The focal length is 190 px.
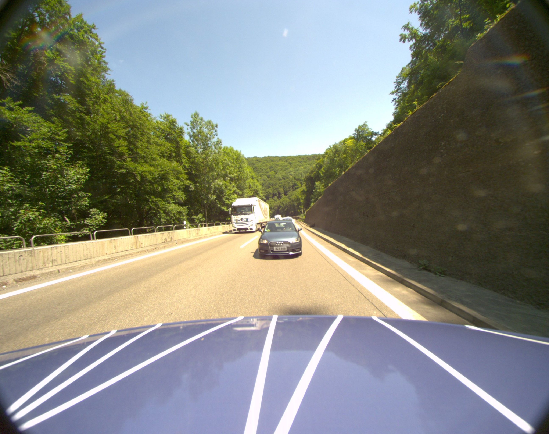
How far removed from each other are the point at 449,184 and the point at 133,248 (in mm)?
12977

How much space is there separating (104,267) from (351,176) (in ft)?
45.4

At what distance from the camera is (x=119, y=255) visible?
909 centimetres

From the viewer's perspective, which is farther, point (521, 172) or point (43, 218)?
point (43, 218)

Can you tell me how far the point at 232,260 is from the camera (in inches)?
305

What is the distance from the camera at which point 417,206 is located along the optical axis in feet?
18.0

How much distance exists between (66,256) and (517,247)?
471 inches

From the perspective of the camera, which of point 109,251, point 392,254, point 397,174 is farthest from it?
point 109,251

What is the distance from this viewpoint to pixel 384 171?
8.13m

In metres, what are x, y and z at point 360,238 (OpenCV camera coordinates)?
(3.94, 0.91, 8.93)

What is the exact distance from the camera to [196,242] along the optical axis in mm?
14162

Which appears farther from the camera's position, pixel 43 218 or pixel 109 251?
pixel 43 218

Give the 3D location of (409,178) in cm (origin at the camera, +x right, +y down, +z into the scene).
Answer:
(429, -132, 619)

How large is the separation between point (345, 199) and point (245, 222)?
1099 cm

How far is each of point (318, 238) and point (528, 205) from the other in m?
11.4

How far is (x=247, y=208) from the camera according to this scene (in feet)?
74.0

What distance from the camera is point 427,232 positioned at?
4.85m

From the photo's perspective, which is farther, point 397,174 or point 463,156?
point 397,174

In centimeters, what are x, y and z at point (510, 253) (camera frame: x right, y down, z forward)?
(371, 54, 305)

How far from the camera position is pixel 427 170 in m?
5.43

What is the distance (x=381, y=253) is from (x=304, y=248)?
4.06 m

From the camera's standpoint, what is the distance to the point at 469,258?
366cm

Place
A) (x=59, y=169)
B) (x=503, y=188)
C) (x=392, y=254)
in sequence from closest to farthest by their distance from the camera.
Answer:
(x=503, y=188) < (x=392, y=254) < (x=59, y=169)
